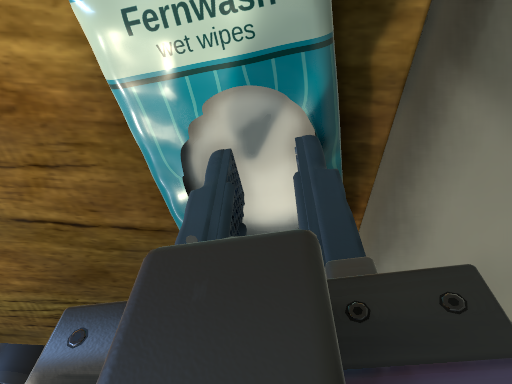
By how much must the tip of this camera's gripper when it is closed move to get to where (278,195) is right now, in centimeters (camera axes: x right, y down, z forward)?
(0.7, 1.4, 2.4)

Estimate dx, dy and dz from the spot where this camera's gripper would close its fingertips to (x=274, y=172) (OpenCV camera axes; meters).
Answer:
(0.004, 0.001, 0.015)

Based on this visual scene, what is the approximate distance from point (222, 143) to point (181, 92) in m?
0.035

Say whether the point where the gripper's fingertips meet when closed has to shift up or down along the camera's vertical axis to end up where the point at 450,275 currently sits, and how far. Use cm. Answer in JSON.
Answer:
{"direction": "down", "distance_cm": 2.9}

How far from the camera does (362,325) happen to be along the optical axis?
0.063m

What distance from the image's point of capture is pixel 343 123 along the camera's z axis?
0.589ft

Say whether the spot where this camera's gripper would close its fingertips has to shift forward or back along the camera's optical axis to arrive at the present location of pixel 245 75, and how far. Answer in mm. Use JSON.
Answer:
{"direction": "back", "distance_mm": 27}

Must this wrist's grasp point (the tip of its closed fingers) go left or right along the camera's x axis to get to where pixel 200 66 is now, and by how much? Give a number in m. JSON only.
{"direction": "left", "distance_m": 0.027}

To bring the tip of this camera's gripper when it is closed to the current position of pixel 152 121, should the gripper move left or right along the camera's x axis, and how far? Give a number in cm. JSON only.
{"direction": "left", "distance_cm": 5.1}

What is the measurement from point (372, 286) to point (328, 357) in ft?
0.112

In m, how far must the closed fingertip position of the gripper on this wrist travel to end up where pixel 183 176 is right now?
0.046

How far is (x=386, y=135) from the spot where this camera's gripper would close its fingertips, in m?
0.074

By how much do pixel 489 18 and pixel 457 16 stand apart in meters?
0.028

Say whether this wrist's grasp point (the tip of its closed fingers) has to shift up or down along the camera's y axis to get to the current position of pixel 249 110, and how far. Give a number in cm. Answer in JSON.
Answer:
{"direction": "up", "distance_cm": 2.6}

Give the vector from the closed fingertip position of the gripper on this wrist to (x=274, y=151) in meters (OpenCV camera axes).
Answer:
(0.003, -0.009, 0.007)

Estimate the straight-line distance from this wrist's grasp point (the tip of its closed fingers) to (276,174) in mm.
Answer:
17

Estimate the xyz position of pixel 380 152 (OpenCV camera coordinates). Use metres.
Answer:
(0.071, -0.023, 0.190)

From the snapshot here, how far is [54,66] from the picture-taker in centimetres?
16.5

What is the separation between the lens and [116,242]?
242 mm

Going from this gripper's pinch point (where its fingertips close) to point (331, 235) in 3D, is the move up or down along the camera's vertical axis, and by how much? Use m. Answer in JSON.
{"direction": "down", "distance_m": 0.024}
